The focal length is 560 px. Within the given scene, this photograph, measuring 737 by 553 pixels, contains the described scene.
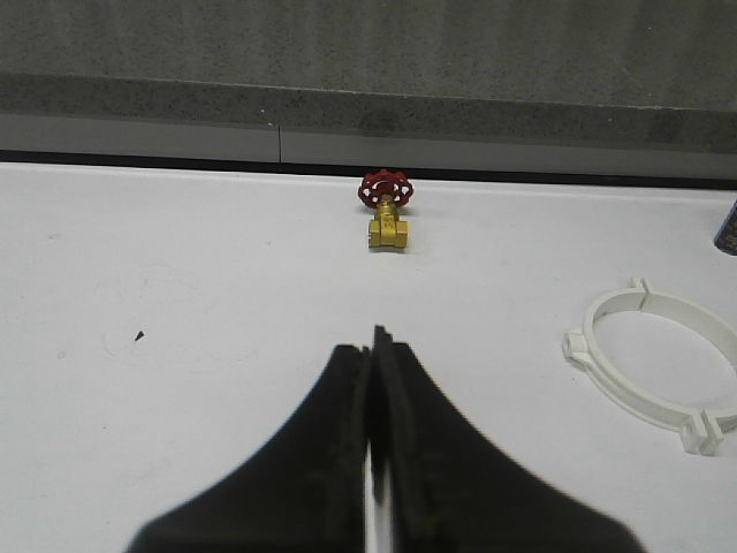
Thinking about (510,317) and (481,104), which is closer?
(510,317)

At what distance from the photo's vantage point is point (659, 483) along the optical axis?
1.151ft

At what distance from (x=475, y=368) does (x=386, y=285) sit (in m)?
0.105

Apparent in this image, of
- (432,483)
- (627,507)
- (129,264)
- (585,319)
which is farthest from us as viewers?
(129,264)

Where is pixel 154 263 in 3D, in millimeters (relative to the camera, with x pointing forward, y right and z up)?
(477, -181, -10)

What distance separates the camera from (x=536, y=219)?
0.561 m

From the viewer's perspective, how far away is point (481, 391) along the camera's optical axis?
39.6cm

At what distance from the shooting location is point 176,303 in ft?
1.453

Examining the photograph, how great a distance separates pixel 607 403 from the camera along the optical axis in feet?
1.297

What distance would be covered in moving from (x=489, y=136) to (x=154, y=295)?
34.9 centimetres

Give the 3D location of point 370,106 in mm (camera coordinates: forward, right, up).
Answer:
(544, 1, 139)

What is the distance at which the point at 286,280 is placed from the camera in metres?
0.472

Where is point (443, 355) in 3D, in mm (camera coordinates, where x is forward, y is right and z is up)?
(420, 55, -78)

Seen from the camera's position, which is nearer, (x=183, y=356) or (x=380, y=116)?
(x=183, y=356)

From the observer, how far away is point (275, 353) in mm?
411

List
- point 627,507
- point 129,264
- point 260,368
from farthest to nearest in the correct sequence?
point 129,264 → point 260,368 → point 627,507

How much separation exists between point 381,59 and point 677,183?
0.350 metres

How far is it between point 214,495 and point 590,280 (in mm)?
479

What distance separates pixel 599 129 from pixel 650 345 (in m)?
0.227

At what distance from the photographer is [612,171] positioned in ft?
2.005

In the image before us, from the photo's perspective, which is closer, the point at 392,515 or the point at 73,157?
the point at 392,515

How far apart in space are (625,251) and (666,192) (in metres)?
0.130

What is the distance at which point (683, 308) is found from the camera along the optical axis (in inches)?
18.18
